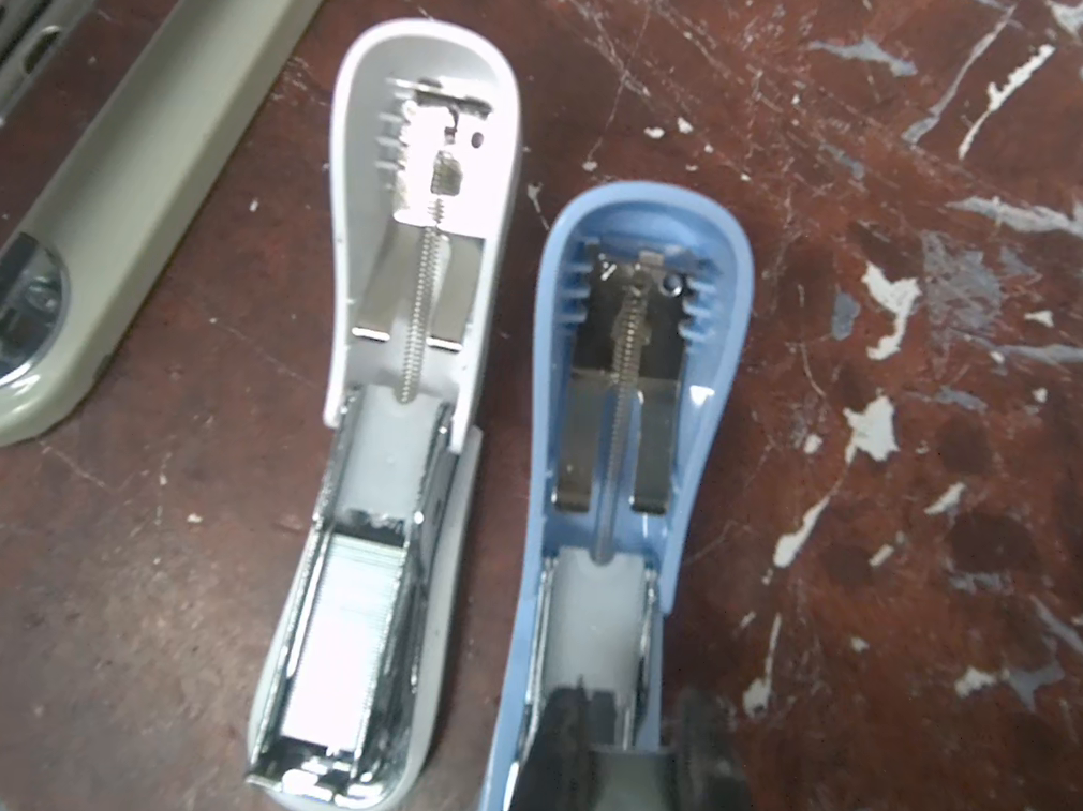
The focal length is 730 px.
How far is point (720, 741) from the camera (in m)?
0.081
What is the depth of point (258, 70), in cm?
14.5
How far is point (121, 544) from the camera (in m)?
0.126
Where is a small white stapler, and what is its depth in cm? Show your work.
Location: (391, 374)
Edges: (324, 413), (480, 435)
Size in pixels = √((480 - 324)² + (435 - 413)²) = 158 px
Real size ≈ 2.5 cm
Distance = focal length · real size / size in pixels = 730 · 2.5 / 158 = 11.6 cm
